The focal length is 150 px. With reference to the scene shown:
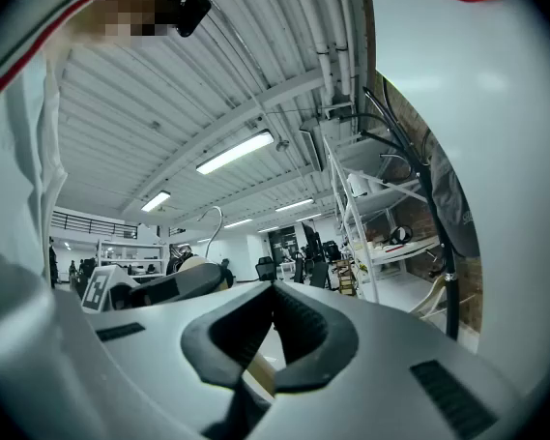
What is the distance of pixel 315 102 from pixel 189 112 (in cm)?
167.2

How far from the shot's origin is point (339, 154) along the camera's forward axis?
3.690ft

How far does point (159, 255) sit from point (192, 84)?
493.3 cm

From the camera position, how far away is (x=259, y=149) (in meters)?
2.409

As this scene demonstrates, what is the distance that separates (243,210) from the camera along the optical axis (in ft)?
14.990

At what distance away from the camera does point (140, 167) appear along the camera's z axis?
6.597 feet

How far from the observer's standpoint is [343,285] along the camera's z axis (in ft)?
10.569

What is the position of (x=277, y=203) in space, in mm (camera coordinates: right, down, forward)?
(94, -527, 4648)

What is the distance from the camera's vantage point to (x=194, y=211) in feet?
14.514

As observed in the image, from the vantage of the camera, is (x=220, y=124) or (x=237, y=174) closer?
(x=220, y=124)

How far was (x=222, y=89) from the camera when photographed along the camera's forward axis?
123.2 cm

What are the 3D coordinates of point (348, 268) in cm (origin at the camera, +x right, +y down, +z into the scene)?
(176.5, 118.0, 325.7)

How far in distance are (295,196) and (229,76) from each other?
3.777 m

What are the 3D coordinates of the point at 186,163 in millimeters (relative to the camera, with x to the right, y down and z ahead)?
(-1629, -1010, 2300)

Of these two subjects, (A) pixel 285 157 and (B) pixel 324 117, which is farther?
(A) pixel 285 157

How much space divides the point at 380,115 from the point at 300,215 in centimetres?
362.8

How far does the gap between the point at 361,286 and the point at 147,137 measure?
354.0 centimetres

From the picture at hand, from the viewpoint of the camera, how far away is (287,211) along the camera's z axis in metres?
4.729

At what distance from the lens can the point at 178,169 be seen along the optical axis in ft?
7.806

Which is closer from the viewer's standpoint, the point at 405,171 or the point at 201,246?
the point at 405,171

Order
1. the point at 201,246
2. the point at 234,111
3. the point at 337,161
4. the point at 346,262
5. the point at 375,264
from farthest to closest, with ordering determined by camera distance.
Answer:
the point at 201,246 > the point at 346,262 > the point at 234,111 > the point at 337,161 > the point at 375,264

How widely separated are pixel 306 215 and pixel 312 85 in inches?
144.57

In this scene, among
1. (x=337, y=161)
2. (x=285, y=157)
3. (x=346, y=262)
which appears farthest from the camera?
(x=346, y=262)
